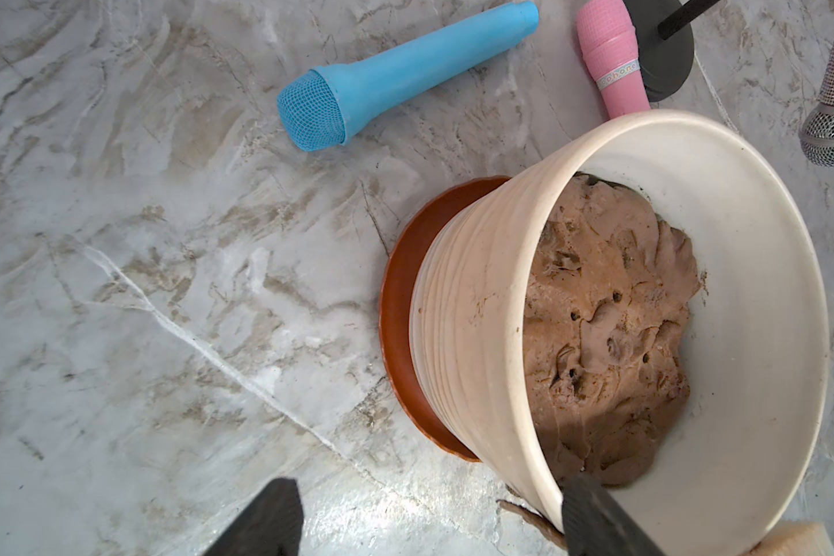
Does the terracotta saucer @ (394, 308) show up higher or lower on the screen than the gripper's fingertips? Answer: Higher
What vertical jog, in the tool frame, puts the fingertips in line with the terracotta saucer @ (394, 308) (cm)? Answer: Down 6 cm
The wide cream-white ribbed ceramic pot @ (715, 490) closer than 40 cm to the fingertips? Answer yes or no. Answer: Yes
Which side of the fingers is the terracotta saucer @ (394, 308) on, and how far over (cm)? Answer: Left 3 cm
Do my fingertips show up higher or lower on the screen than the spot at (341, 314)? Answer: Lower
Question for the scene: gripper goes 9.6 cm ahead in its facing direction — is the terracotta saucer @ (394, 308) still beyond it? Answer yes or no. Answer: Yes
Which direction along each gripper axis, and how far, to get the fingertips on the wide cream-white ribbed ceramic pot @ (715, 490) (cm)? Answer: Right 16 cm, down 11 cm and forward 8 cm
